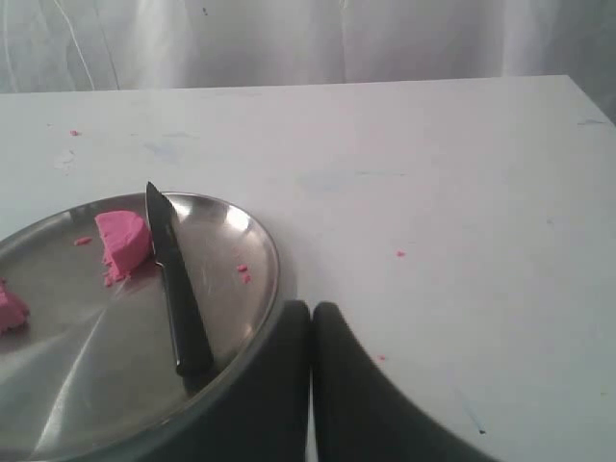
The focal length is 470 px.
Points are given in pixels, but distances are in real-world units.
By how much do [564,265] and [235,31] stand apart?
1.662 feet

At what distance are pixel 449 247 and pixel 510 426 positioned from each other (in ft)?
0.480

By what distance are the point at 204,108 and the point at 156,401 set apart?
0.425 m

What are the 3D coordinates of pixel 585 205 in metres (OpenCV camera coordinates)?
(0.234, -0.004, 0.403)

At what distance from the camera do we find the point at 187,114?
0.604 meters

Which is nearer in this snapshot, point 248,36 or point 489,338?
point 489,338

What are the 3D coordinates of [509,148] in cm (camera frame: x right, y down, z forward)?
(20.7, -6.3, 48.7)

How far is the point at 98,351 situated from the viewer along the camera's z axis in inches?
11.84

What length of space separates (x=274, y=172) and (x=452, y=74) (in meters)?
0.347

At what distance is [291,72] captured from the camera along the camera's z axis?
26.92 inches

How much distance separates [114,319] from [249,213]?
5.81 inches

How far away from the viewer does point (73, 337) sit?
1.019 feet

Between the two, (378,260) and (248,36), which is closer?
(378,260)

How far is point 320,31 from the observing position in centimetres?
64.9

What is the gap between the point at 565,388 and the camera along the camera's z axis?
0.888 ft

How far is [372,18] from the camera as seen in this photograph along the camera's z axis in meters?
0.638

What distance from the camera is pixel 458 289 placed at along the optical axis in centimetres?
33.7

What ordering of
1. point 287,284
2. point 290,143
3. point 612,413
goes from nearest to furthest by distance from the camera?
1. point 612,413
2. point 287,284
3. point 290,143

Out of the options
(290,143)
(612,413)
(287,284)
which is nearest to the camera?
(612,413)

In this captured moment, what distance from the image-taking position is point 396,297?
335 mm

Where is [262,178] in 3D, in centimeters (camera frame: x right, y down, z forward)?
(-4.5, -3.2, 47.2)

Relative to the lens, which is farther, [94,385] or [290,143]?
[290,143]

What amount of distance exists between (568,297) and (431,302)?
0.090m
